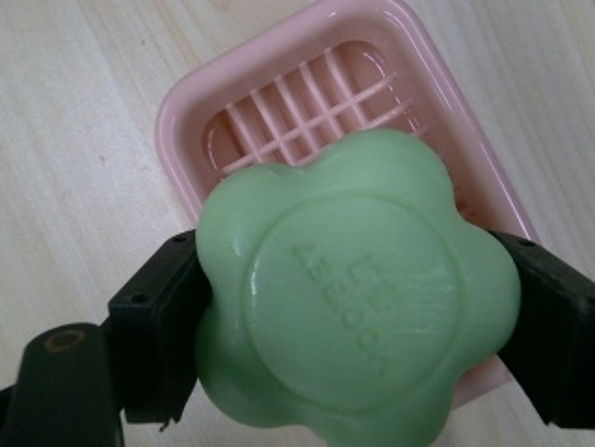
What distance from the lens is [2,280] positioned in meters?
0.155

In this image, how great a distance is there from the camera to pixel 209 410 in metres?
0.153

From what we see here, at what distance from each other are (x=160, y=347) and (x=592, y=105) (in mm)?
159

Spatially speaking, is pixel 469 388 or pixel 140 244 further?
pixel 140 244

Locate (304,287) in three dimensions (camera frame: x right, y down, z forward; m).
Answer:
(0.001, 0.011, 0.067)

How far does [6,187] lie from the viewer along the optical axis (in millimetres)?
153

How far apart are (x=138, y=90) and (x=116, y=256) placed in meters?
0.062

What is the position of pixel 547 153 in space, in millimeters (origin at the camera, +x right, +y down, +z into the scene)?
(90, -25, 142)

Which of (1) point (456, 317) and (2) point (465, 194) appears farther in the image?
(2) point (465, 194)

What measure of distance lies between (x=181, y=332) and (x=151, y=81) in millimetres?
109

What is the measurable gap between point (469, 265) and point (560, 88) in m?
0.111

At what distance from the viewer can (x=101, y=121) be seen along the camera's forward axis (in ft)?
0.493

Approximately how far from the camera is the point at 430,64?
0.368 feet

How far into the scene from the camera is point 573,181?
0.142 metres

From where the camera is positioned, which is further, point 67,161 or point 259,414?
point 67,161

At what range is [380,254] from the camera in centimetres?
6.6

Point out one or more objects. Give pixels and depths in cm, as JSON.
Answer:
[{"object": "pink slatted plastic soap dish", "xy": [220, 103], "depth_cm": 12.4}]

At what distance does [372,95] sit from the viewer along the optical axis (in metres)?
0.131
